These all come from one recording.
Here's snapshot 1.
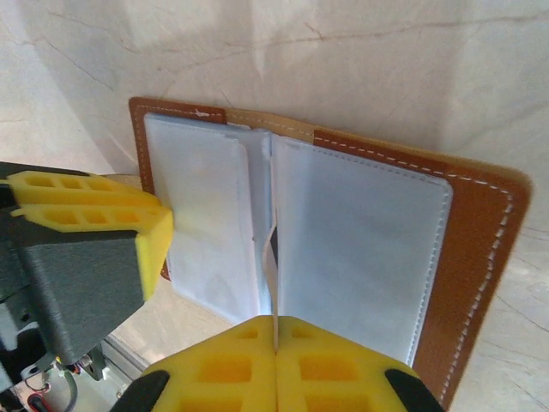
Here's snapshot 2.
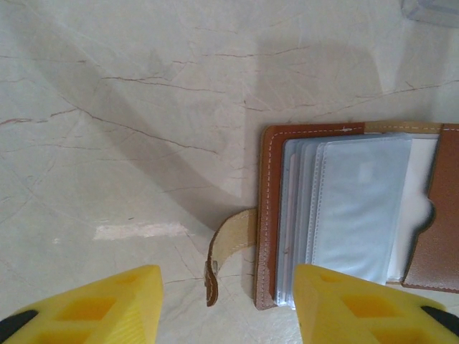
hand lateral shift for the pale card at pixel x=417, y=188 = right: 10.8 centimetres
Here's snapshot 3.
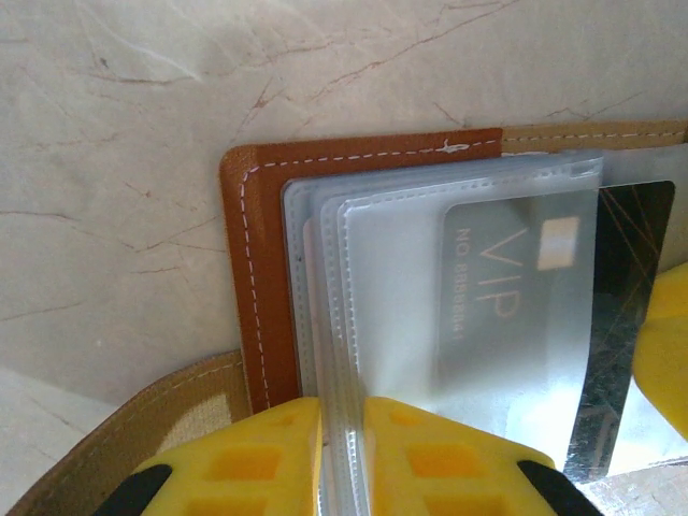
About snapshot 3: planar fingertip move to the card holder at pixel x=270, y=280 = left: 1.4 centimetres, up: 3.3 centimetres
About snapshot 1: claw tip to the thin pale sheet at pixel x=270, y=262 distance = 3.7 centimetres
